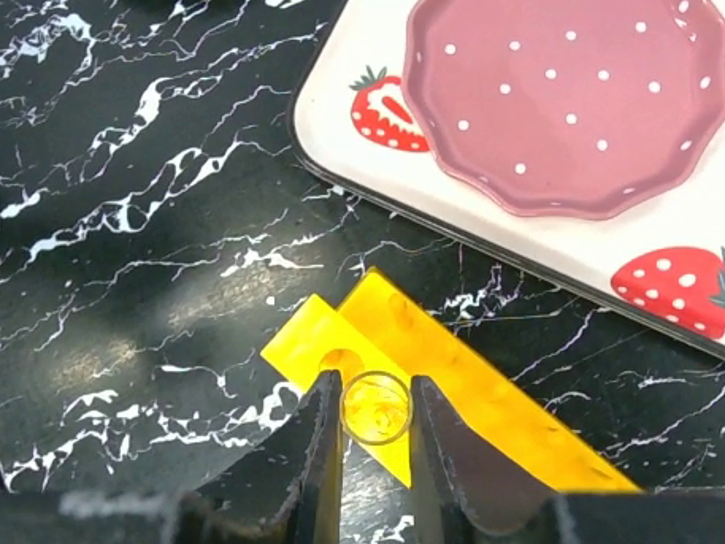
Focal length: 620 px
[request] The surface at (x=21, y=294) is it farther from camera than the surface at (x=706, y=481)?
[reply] yes
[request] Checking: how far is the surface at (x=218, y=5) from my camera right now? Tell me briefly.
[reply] Roughly 43.3 centimetres.
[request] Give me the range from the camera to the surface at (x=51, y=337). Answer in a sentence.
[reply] I'd estimate 39.7 centimetres.
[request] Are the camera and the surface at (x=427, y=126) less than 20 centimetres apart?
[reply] no
